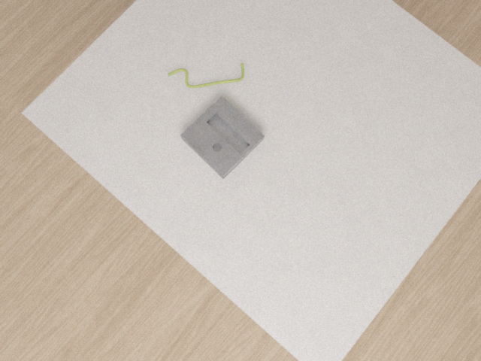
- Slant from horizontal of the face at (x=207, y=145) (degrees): 0
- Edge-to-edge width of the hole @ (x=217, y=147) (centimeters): 2.0
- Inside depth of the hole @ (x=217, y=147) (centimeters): 1.5
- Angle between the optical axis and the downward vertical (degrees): 11
